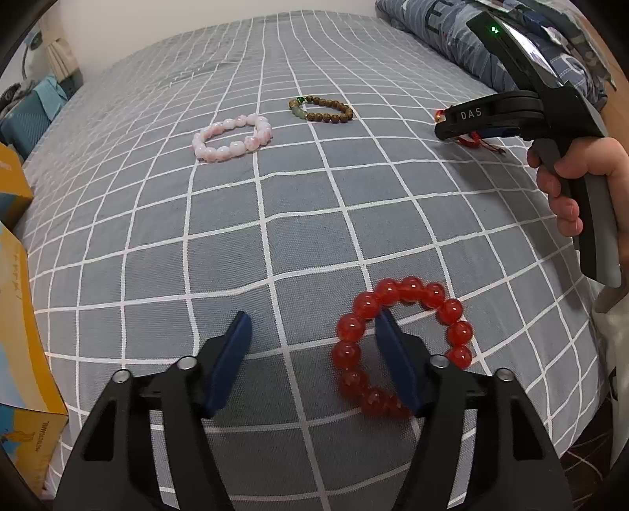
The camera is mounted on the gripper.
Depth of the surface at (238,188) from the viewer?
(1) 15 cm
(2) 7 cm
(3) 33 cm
1
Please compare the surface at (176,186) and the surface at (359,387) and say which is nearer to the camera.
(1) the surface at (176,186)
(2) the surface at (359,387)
2
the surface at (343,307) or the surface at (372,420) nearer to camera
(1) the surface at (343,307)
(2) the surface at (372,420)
2
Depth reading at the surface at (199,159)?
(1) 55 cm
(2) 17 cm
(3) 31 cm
2
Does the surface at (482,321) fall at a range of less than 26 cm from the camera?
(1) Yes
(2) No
1
